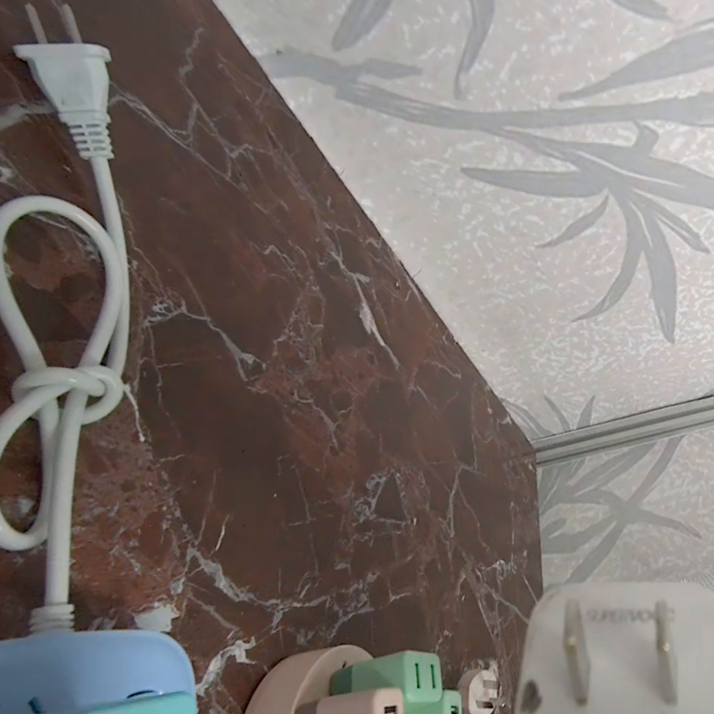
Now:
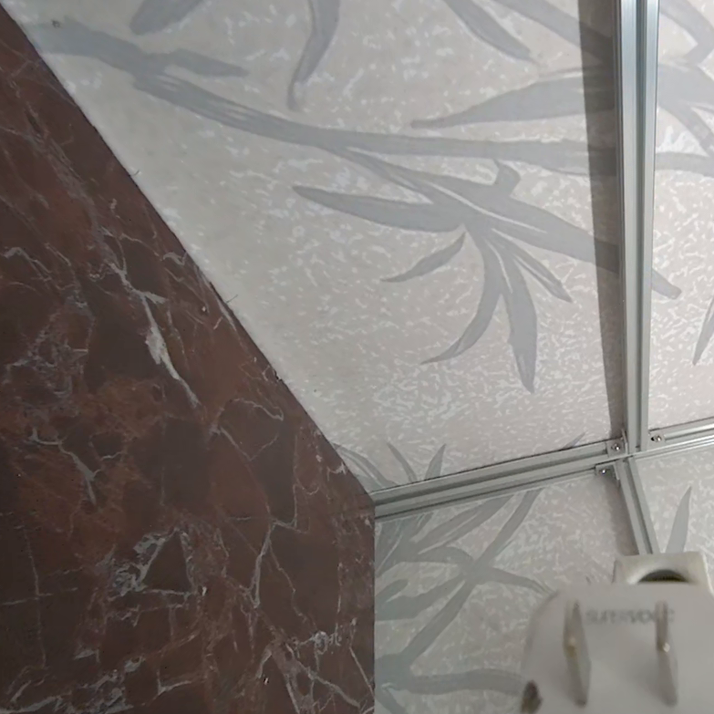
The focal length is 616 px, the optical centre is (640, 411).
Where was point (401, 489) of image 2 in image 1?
[557, 437]
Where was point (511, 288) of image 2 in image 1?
[651, 244]
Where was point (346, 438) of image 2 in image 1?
[509, 392]
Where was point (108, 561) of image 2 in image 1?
[350, 494]
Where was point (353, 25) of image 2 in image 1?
[507, 13]
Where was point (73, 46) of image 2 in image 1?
[292, 70]
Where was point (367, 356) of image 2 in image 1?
[525, 317]
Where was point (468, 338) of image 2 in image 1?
[613, 295]
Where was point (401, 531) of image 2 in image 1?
[558, 475]
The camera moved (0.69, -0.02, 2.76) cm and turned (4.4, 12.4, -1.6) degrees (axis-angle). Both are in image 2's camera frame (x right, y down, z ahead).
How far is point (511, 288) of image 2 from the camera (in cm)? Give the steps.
Same point in image 1: (651, 244)
Lens distortion: small, but non-square pixels can throw off triangulation
Estimated depth: about 67.2 cm
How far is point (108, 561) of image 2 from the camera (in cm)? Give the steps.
Same point in image 1: (350, 494)
Lens distortion: small, but non-square pixels can throw off triangulation
Estimated depth: about 35.7 cm
